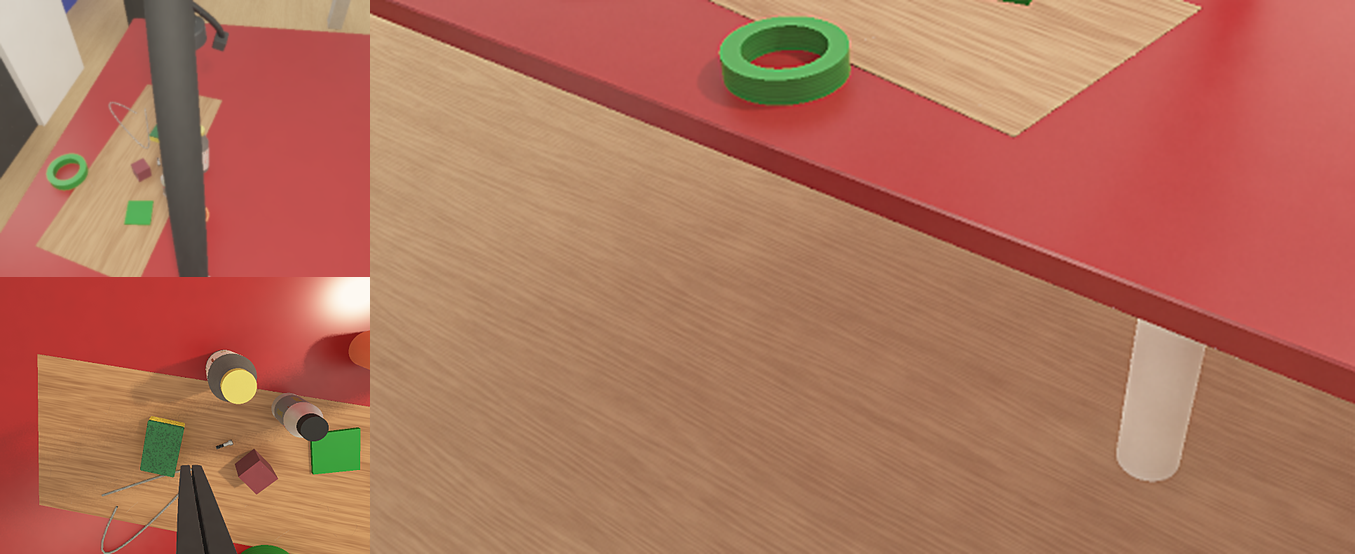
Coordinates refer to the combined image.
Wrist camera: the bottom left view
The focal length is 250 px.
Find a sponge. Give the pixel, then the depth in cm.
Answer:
(162, 446), 38.7 cm

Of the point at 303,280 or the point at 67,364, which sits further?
the point at 67,364

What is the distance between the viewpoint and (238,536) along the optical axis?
45.7cm

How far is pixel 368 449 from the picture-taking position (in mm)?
397

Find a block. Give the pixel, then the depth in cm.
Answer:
(255, 471), 37.4 cm

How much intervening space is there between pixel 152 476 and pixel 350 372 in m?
0.338

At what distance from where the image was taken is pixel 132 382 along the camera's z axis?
0.386 metres

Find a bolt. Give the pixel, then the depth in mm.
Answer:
(225,444), 399 mm

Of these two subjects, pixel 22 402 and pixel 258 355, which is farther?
pixel 22 402

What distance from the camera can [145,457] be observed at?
39.4 centimetres

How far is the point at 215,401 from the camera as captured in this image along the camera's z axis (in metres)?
0.387

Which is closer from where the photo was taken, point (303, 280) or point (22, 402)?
point (303, 280)

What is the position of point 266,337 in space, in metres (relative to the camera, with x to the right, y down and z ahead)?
(0.113, -0.110, 0.358)

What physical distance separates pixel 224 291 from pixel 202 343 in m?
0.074

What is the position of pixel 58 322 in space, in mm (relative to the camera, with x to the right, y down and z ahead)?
(-189, -139, 366)

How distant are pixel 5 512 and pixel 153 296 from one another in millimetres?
484

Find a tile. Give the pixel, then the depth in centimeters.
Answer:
[336,452], 39.5 centimeters

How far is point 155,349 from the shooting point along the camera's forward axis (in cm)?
37.1

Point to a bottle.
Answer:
(234, 380)

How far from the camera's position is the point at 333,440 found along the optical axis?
390 mm

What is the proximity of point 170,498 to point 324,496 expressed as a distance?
251 millimetres

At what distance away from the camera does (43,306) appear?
0.360 metres
